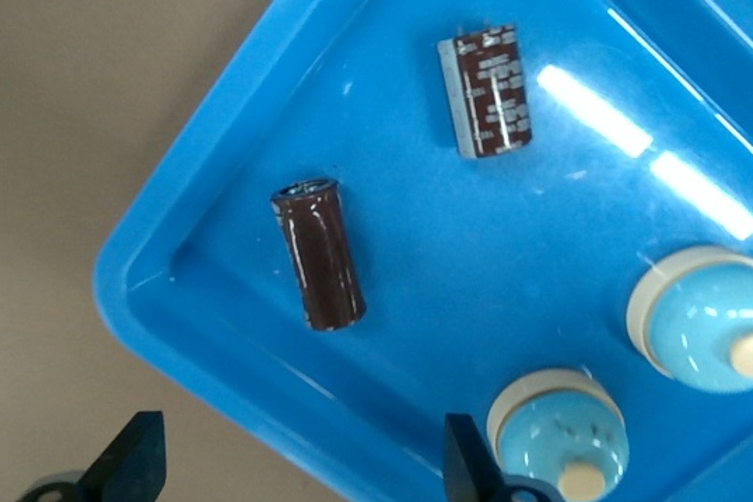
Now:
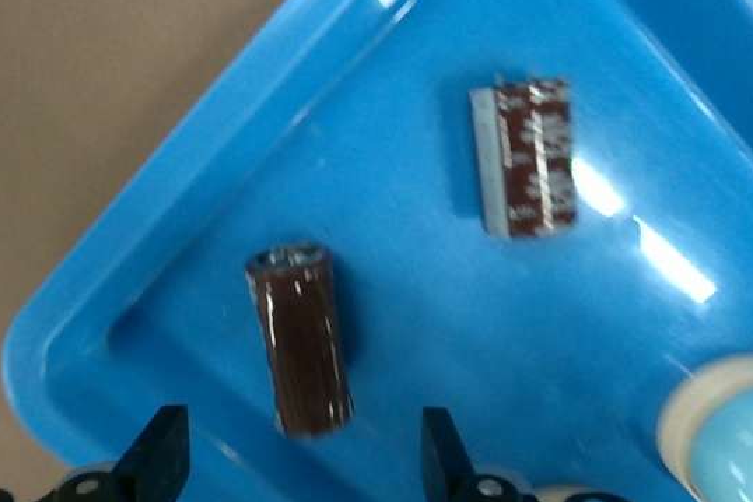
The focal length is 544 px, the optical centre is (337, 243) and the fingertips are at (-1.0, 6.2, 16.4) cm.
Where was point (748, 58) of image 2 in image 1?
out of view
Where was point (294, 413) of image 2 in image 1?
[318, 313]
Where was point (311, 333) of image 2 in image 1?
[326, 246]
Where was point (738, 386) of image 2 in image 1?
[688, 271]
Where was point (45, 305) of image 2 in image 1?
[120, 241]
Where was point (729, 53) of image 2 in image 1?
out of view
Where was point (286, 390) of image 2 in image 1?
[310, 295]
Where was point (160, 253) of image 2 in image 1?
[205, 192]
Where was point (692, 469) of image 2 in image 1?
[652, 344]
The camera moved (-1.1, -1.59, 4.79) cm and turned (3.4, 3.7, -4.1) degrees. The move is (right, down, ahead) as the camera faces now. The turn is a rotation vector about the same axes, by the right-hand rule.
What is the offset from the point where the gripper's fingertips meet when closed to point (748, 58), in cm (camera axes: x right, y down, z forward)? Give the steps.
In image 1: out of view, so can't triangulate
Depth ≈ 16.0 cm
Right of the camera = (x − centre x) × depth / focal length = (748 − 337) × 16.0 / 544 = 12.1 cm
Down from the camera = (y − centre y) × depth / focal length = (58 − 243) × 16.0 / 544 = -5.4 cm
Offset = (right, down, depth) − fingertips = (12.1, -5.4, 16.0) − (-1.0, 6.2, 16.4) = (13.1, -11.6, -0.4) cm
Between the fingers? no
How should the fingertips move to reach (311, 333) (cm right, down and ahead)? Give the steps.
In image 1: (326, 246)
Lens distortion: small
Without the rotation = (326, 246) rotated by (-3.4, -3.7, 4.1) degrees = (289, 276)
Disparity in y = 276 − 333 = -57 px
Pixels from centre = 276 − 243 = 33 px
Depth = (focal length × move down − pixels from centre × move ahead) / disparity = (544 × (-1.59) − 33 × 4.79) / (-57) = (-864.96 − 158.07) / (-57) = -1023.03 / (-57) = 17.9 cm
Right of the camera = (x − centre x) × depth / focal length = (311 − 337) × 17.9 / 544 = -0.9 cm
Down from the camera = (y − centre y) × depth / focal length = (333 − 243) × 17.9 / 544 = 3.0 cm
Offset = (right, down, depth) − fingertips = (-0.9, 3.0, 17.9) − (-1.0, 6.2, 16.4) = (0.1, -3.2, 1.5) cm
Between the fingers? no
